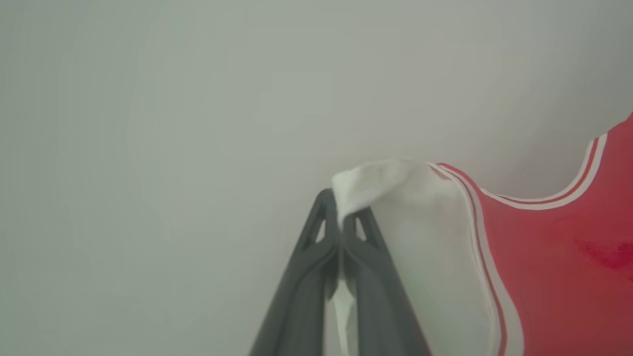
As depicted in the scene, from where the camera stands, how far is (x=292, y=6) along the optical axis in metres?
0.346

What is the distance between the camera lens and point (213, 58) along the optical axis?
13.58 inches

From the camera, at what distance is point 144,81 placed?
32.0cm

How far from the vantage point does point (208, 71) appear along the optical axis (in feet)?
1.140

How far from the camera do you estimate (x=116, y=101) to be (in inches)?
12.62

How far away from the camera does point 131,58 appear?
327 millimetres

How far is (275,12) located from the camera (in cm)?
34.4
